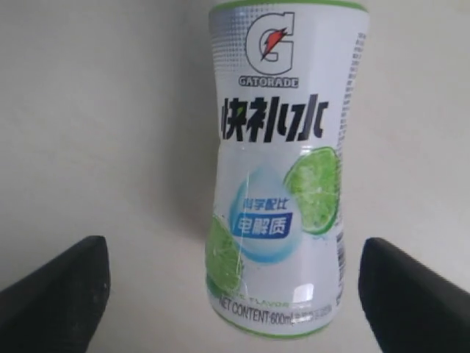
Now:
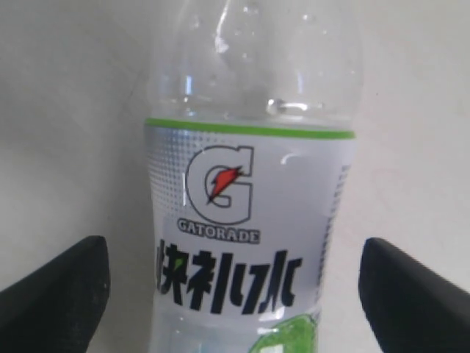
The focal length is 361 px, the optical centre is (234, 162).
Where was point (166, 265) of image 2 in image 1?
[230, 116]
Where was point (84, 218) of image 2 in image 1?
[155, 110]
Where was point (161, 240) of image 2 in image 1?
[225, 98]
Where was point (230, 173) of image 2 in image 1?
[278, 34]
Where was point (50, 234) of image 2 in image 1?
[130, 125]
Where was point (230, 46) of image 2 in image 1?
out of view
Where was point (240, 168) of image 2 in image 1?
[285, 29]
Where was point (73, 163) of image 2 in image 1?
[145, 66]
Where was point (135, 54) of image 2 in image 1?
out of view
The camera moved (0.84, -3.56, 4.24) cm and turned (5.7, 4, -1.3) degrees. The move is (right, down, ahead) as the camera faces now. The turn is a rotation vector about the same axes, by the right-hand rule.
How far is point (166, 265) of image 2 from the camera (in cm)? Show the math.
In image 1: (230, 116)
Lens distortion: small
With the camera's turn undone = (230, 116) rotated by (-5.7, -4, 1.3) degrees = (205, 152)
Disparity in y = 152 - 265 = -113 px
Pixels from centre = 152 - 162 = -10 px
Depth = (focal length × move down - pixels from centre × move ahead) / disparity = (361 × (-3.56) - (-10) × 4.24) / (-113) = (-1285.16 - (-42.4)) / (-113) = -1242.76 / (-113) = 11.0 cm
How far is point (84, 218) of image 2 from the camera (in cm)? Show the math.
In image 1: (155, 110)
Lens distortion: small
With the camera's turn undone = (155, 110) rotated by (-5.7, -4, 1.3) degrees = (130, 144)
Disparity in y = 144 - 218 = -74 px
Pixels from centre = 144 - 162 = -18 px
Depth = (focal length × move down - pixels from centre × move ahead) / disparity = (361 × (-3.56) - (-18) × 4.24) / (-74) = (-1285.16 - (-76.32)) / (-74) = -1208.84 / (-74) = 16.3 cm
